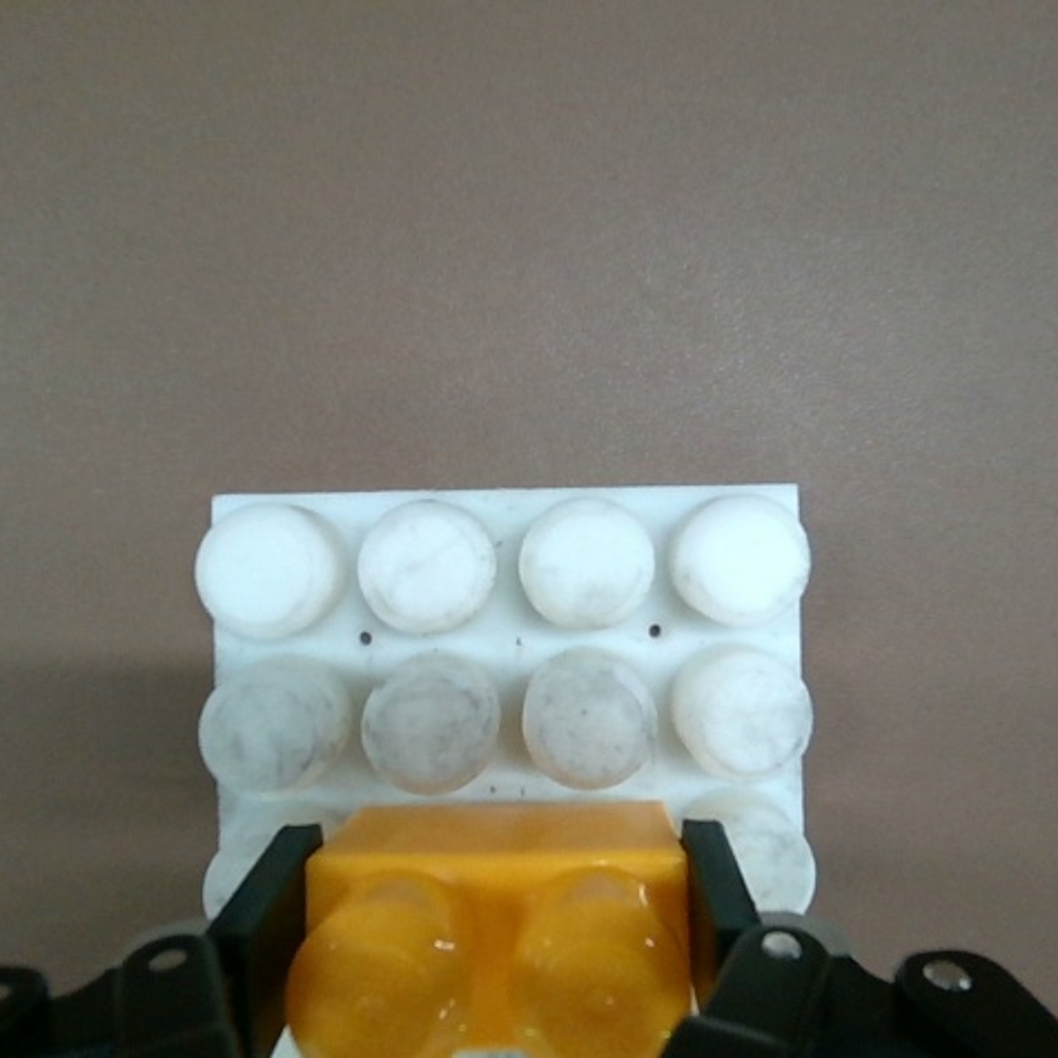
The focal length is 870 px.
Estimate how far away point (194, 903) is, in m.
0.189
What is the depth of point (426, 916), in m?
0.127
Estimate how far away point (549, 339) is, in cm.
19.0
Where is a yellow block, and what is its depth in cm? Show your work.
Pixel: (522, 929)
Edge pixels: (310, 929), (687, 929)
Size in the image = 687 - 310 = 377 px
Actual size: about 5.8 cm
Depth = focal length * actual size / size in the image = 870 * 5.8 / 377 = 13.4 cm
